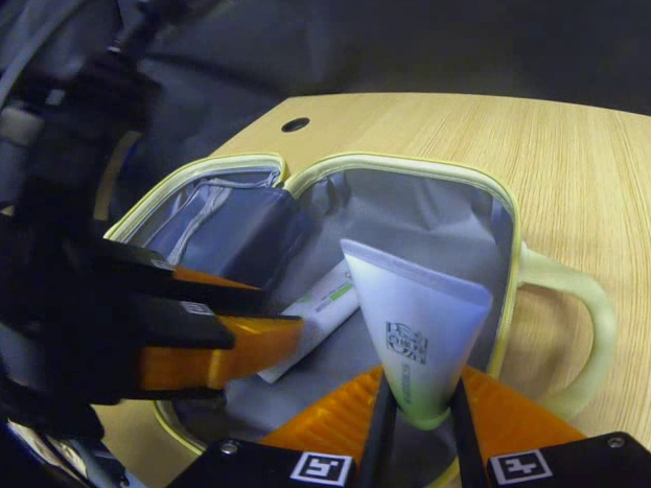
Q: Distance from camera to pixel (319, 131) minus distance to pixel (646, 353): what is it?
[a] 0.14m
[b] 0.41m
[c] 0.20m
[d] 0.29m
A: b
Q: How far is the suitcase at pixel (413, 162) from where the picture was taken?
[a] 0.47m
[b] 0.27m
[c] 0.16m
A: b
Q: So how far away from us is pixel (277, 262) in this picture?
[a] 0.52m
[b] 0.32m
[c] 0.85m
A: b
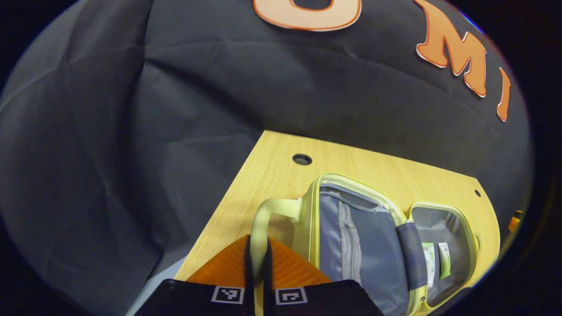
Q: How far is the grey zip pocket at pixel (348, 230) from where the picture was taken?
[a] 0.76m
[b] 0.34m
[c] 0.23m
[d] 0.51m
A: c
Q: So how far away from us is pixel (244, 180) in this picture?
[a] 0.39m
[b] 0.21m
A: a
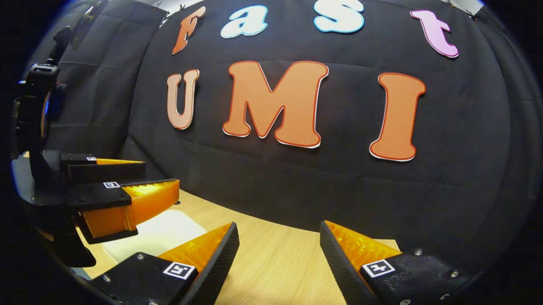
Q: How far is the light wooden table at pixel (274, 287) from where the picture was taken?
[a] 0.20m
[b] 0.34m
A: b
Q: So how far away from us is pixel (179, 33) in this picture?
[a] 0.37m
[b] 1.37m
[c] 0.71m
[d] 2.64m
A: c
